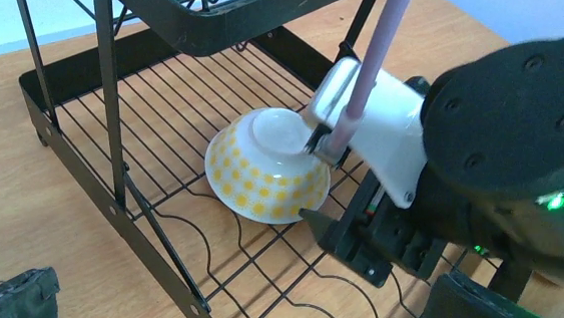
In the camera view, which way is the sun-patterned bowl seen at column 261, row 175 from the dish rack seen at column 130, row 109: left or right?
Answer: right
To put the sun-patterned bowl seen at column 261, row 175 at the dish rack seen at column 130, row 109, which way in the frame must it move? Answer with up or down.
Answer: up
